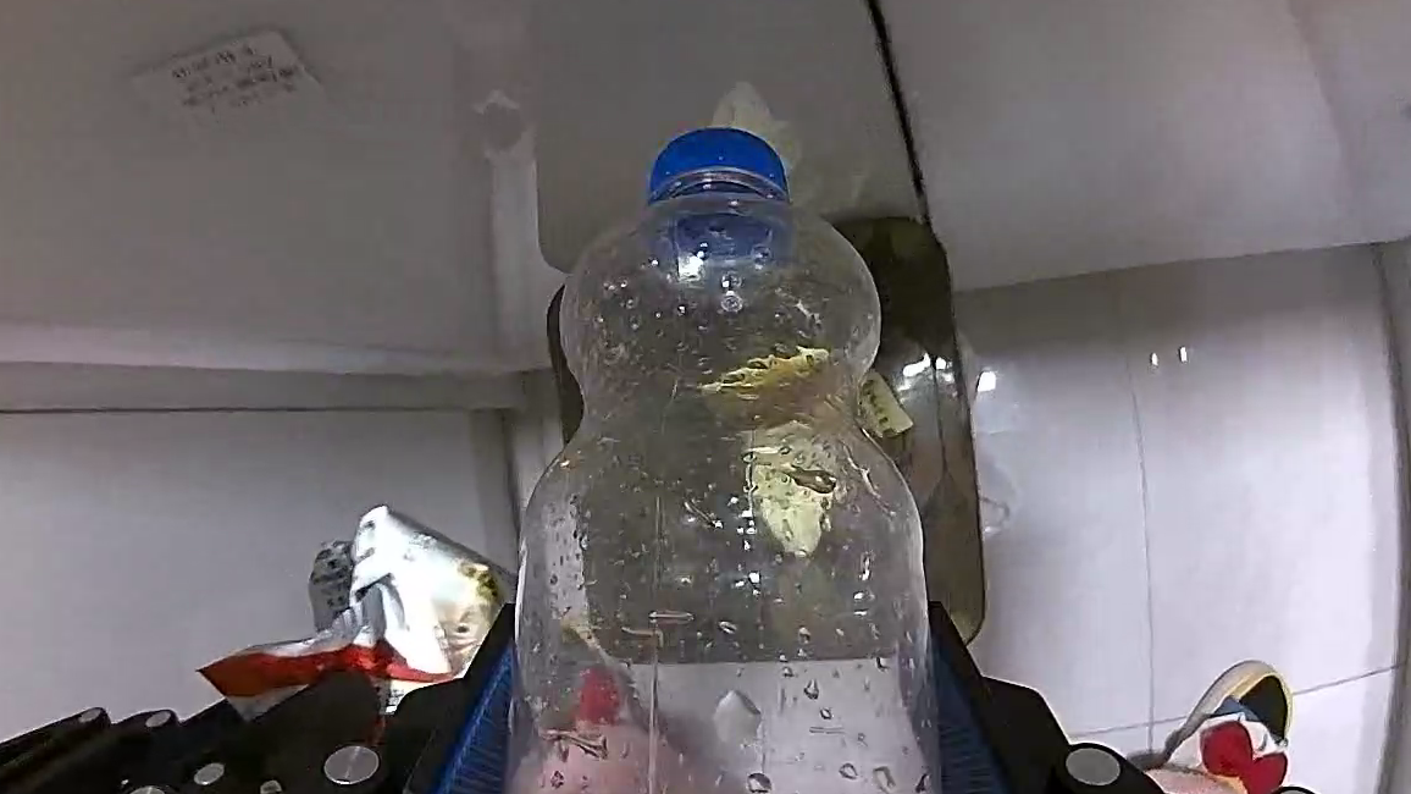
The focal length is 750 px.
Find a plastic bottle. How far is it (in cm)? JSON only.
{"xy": [717, 608], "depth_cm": 8.8}
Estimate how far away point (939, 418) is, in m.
0.31
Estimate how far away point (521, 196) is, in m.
0.24
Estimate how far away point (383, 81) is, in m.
0.15
